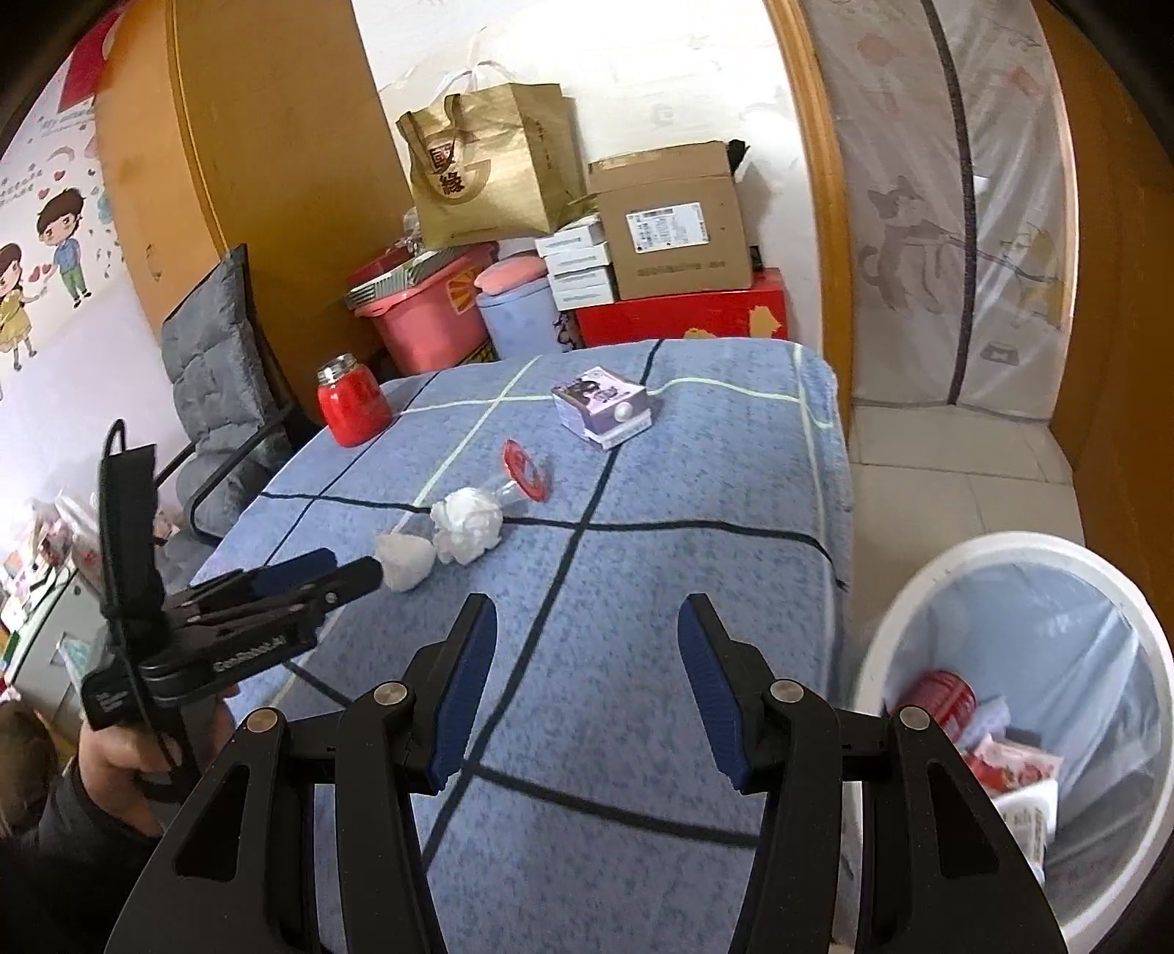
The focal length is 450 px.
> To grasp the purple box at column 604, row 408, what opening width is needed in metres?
0.081 metres
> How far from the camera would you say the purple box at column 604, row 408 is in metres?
0.327 metres
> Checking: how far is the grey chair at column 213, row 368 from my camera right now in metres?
0.531 metres
